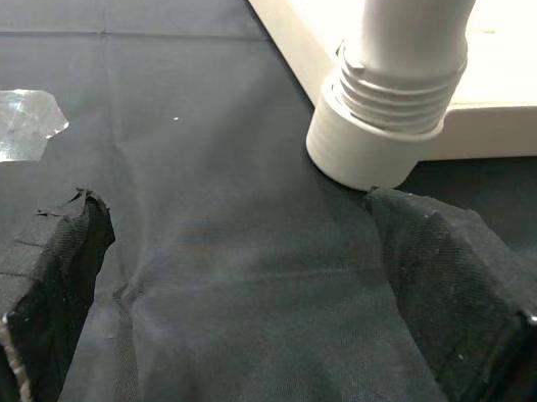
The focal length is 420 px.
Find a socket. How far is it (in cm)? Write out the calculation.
Pixel: (385, 124)
Endpoints: (356, 28), (465, 68)
Span in pixels = √((465 − 356)² + (68 − 28)²) = 116 px
Real span ≈ 4.0 cm
Depth = focal length × real span / span in pixels = 420 × 4.0 / 116 = 14.5 cm
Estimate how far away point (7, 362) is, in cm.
6.0
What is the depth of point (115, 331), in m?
0.12
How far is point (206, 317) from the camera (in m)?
0.13
